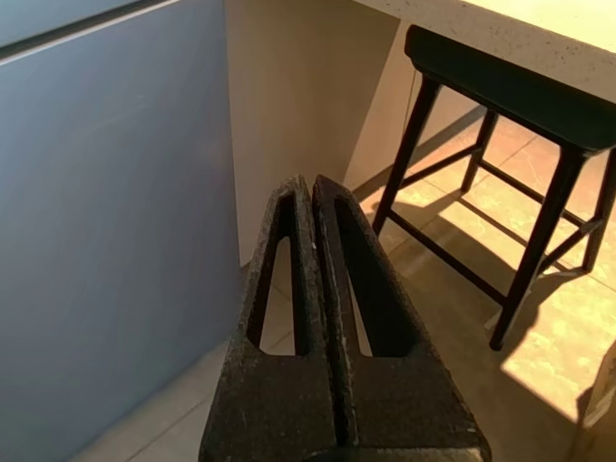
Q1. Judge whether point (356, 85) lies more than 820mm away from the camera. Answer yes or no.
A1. Yes.

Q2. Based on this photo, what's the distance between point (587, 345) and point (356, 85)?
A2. Around 85cm.

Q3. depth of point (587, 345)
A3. Around 136cm.

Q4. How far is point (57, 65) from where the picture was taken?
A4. Around 59cm.

